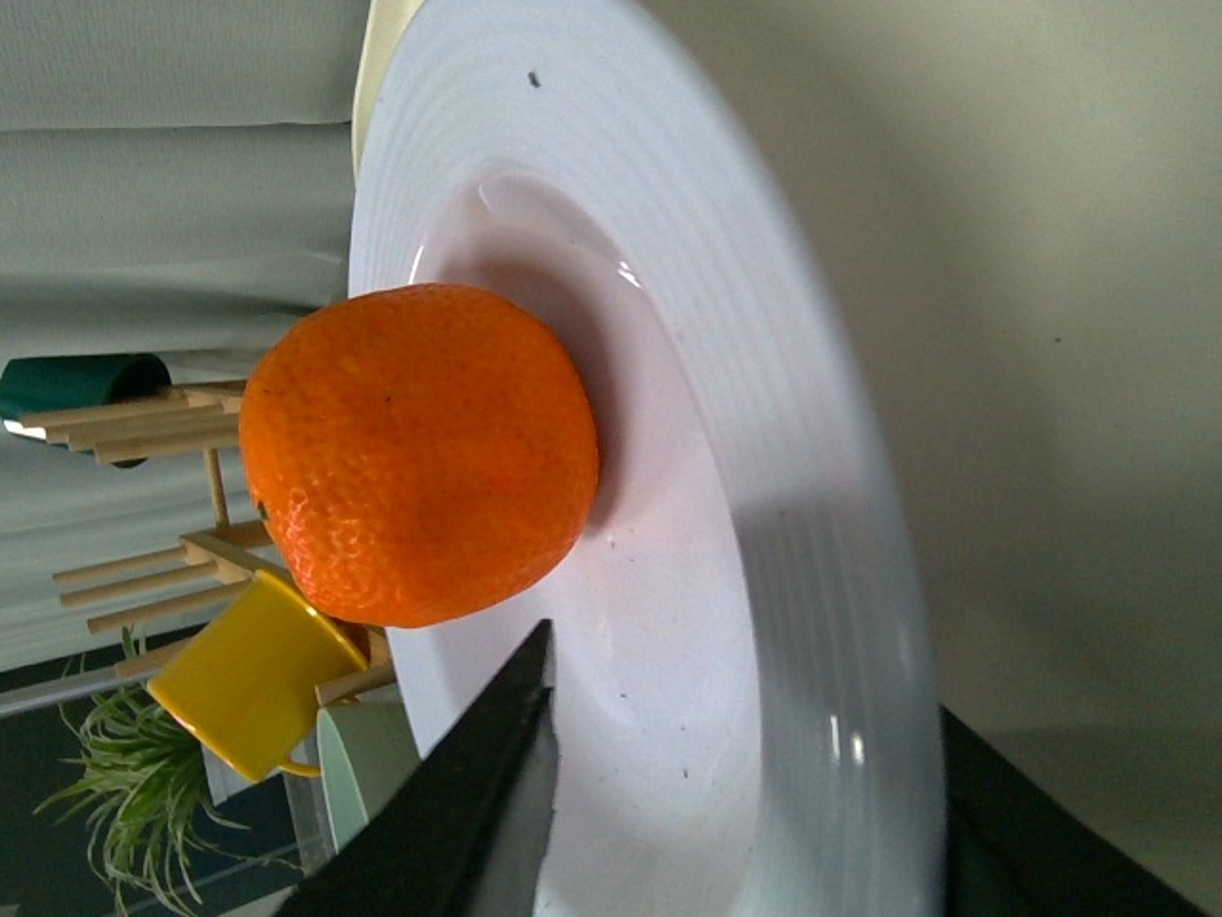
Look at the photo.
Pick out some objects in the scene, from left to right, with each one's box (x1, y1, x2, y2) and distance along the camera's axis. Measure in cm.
- dark green mug: [0, 353, 172, 436], 45.4 cm
- yellow mug: [147, 571, 369, 781], 32.9 cm

